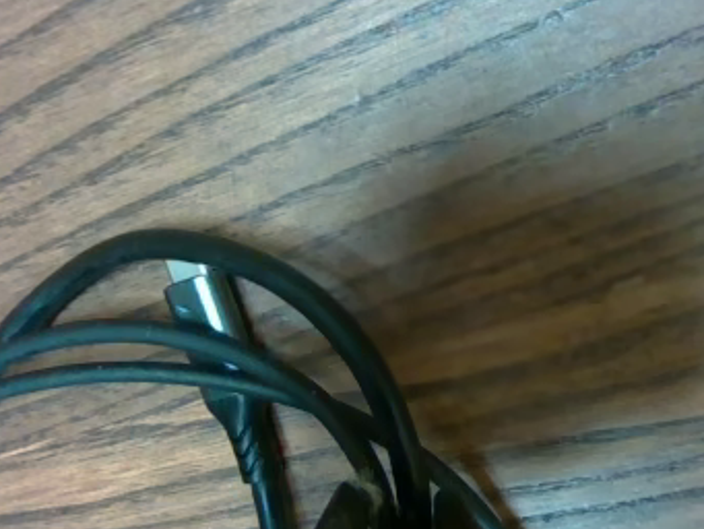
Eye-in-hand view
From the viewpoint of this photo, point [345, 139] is 0.107 m away.
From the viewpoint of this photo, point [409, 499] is 0.095 m away.
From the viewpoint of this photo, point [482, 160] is 0.102 m away.
